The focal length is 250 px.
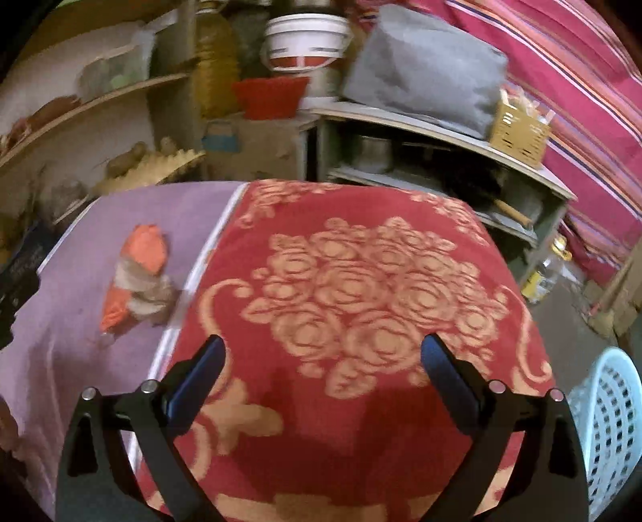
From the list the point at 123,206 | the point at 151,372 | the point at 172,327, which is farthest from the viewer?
the point at 123,206

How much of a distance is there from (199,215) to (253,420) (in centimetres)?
24.4

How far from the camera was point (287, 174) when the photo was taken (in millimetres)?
582

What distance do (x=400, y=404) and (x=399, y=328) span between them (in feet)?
0.201

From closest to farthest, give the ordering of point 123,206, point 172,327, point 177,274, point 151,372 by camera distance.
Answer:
1. point 151,372
2. point 172,327
3. point 177,274
4. point 123,206

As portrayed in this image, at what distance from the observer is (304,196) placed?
12.11 inches

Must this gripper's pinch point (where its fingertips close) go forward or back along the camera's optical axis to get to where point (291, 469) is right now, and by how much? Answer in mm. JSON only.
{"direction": "back", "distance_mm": 22}

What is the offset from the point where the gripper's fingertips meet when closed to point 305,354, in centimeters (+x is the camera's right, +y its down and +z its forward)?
(-1.3, 2.7, 3.6)

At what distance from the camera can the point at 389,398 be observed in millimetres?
142

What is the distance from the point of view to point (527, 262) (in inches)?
22.60

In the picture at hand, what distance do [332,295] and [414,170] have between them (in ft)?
2.380

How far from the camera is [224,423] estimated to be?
0.124 meters

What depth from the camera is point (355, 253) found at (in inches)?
9.62

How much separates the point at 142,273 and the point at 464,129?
0.737m

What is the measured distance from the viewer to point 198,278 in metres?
0.211

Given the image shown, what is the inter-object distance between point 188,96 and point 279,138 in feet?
1.089

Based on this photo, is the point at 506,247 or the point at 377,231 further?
the point at 506,247

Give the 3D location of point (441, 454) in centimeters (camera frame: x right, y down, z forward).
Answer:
(7.6, 12.2, 10.9)

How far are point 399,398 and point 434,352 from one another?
69 mm

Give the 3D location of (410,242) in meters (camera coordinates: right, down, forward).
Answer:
(0.097, -0.023, 0.260)

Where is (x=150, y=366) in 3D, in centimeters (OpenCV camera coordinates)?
(-13.2, 7.9, 14.4)

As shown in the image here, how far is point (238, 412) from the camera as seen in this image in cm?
13.1

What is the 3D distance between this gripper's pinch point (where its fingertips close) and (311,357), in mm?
46

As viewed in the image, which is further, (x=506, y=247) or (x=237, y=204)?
(x=506, y=247)

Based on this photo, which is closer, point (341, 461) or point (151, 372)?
point (341, 461)

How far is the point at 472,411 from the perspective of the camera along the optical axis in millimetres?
60

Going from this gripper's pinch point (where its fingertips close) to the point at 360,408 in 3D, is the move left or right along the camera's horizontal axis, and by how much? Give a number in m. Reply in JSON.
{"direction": "right", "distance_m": 0.023}
